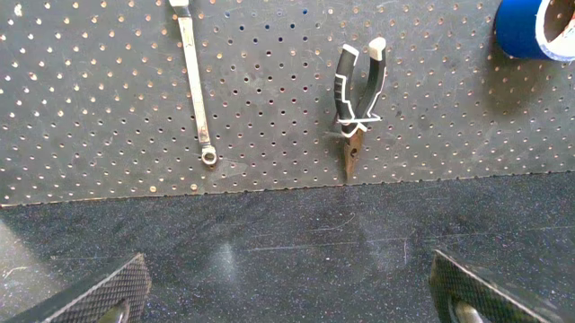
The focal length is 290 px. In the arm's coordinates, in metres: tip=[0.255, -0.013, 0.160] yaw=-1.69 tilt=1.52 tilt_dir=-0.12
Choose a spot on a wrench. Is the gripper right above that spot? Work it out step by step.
Wrench: at (193, 82)
Spot straight below the gripper: below the image
Gap right in the image ≈ -0.108 m
Gap up in the image ≈ 0.240 m
Image right, in the arm's axes = (cos(yaw), sin(yaw)) = (cos(-1.69), sin(-1.69)) = (-0.119, -0.993)
Image up, in the arm's axes = (-sin(yaw), cos(yaw)) = (0.993, -0.119)
Move = gap right * image right + gap up * image up = -0.108 * (-0.119, -0.993) + 0.240 * (0.993, -0.119) = (0.251, 0.079) m
Target = tip + move = (0.255, -0.013) + (0.251, 0.079) = (0.506, 0.066) m
Distance to move = sqrt(0.251^2 + 0.079^2) = 0.263 m
Lined up (within 0.02 m)? 0.263 >= 0.02, so no
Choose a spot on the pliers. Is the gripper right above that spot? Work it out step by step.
Pliers: at (374, 79)
Spot straight below the gripper: below the image
Gap right in the image ≈ 0.080 m
Gap up in the image ≈ 0.237 m
Image right, in the arm's axes = (cos(yaw), sin(yaw)) = (cos(-1.69), sin(-1.69)) = (-0.119, -0.993)
Image up, in the arm's axes = (-sin(yaw), cos(yaw)) = (0.993, -0.119)
Move = gap right * image right + gap up * image up = 0.080 * (-0.119, -0.993) + 0.237 * (0.993, -0.119) = (0.226, -0.108) m
Target = tip + move = (0.255, -0.013) + (0.226, -0.108) = (0.481, -0.121) m
Distance to move = sqrt(0.226^2 + (-0.108)^2) = 0.250 m
Lined up (within 0.02 m)? 0.250 >= 0.02, so no
